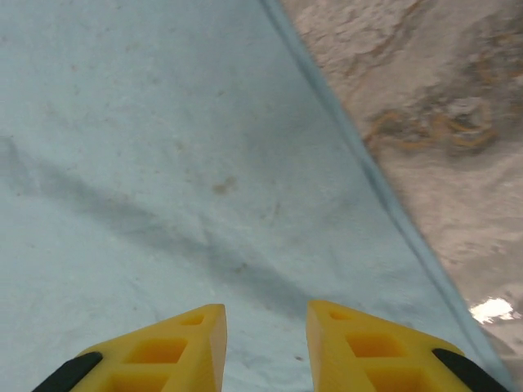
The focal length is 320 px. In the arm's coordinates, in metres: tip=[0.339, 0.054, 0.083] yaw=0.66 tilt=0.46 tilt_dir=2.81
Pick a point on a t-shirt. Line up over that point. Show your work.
T-shirt: pixel (163, 163)
Where the gripper would land: (301, 259)
Offset right in the picture ≈ -0.073 m
Offset up in the picture ≈ 0.050 m
Picture right, in the arm's axes = (cos(yaw), sin(yaw)) = (cos(0.66), sin(0.66)) = (0.790, 0.613)
Picture up, in the arm's axes = (-sin(yaw), cos(yaw)) = (-0.613, 0.790)
Move = offset right * picture right + offset up * picture up = -0.073 * (0.790, 0.613) + 0.050 * (-0.613, 0.790) = (-0.088, -0.005) m
Goal = tip + move = (0.339, 0.054) + (-0.088, -0.005) = (0.251, 0.049) m
Length of the move = sqrt((-0.088)^2 + (-0.005)^2) = 0.088 m
Lined up before the move (within 0.02 m)? 0.088 >= 0.02, so no
